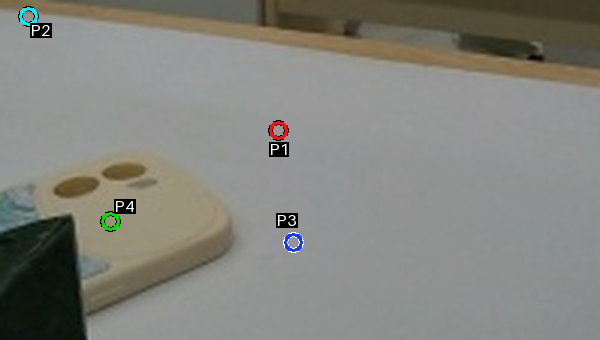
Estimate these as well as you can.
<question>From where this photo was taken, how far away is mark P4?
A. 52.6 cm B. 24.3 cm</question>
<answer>B</answer>
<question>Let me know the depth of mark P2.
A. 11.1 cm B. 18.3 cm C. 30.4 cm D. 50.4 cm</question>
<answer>D</answer>
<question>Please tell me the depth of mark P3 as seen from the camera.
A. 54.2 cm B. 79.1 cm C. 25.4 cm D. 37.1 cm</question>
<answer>C</answer>
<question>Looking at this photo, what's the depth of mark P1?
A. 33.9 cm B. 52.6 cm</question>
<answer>A</answer>
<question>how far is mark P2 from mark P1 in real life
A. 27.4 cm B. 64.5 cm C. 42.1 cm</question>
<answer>A</answer>
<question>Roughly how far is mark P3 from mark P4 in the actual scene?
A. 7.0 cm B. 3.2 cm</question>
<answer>A</answer>
